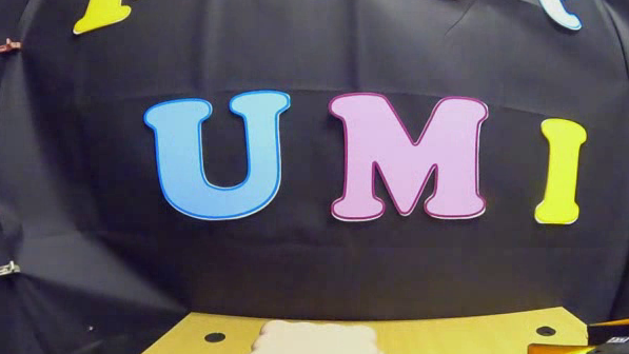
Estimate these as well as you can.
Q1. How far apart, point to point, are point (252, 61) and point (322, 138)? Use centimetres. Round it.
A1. 25

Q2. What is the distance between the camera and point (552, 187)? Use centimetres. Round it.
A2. 69

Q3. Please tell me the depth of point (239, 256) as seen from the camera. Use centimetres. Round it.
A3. 76

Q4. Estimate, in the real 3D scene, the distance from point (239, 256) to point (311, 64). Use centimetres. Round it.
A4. 52

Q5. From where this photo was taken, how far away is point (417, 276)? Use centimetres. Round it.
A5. 74

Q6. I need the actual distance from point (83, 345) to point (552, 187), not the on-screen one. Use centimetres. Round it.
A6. 131

